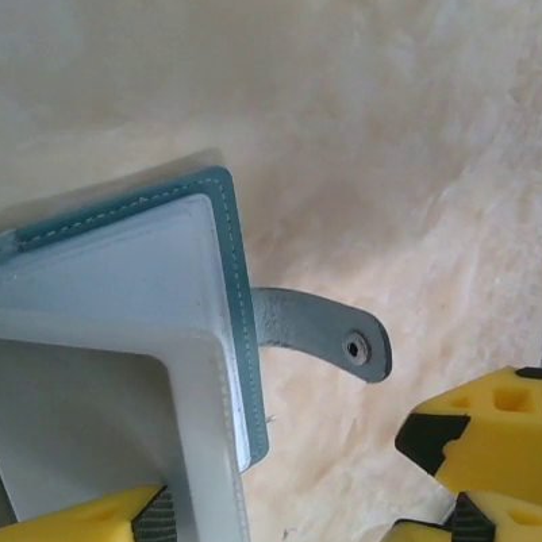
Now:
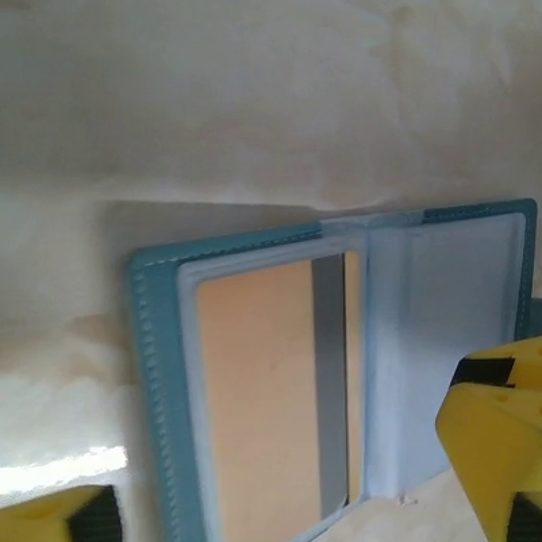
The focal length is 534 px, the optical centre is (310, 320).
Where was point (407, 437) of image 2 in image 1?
hidden
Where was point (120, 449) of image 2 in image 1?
out of view
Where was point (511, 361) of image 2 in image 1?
moved
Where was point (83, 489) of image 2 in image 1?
on the gripper
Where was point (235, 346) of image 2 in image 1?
out of view
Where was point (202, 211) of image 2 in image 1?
out of view
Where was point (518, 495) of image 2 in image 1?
on the gripper
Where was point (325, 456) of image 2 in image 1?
out of view
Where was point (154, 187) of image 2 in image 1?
out of view
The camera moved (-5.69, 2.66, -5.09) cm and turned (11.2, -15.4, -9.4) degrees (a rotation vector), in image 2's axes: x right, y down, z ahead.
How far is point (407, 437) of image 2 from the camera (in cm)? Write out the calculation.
Same point in image 1: hidden, so can't triangulate
Depth by eye ≈ 18.7 cm
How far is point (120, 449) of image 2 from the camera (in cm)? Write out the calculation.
Same point in image 1: out of view, so can't triangulate
Depth by eye ≈ 13.9 cm
